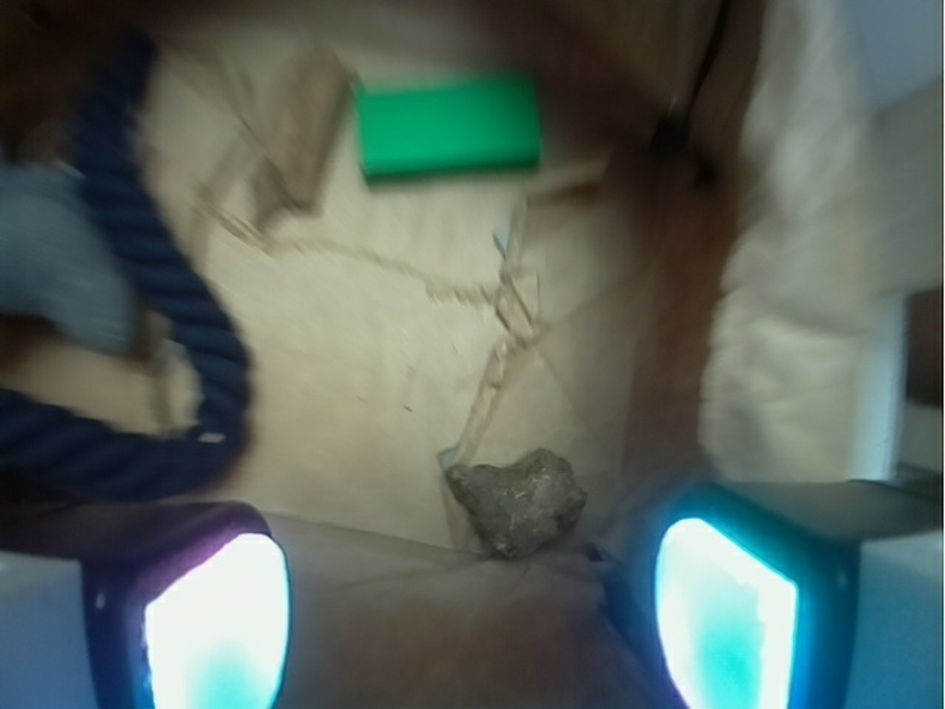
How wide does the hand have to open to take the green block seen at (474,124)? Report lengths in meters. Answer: Looks like 0.031 m.
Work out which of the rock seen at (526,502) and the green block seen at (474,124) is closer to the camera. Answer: The rock, it seems.
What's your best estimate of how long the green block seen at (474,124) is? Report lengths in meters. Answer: It's about 0.063 m long.
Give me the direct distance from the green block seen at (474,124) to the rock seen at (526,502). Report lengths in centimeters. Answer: roughly 12.7 cm
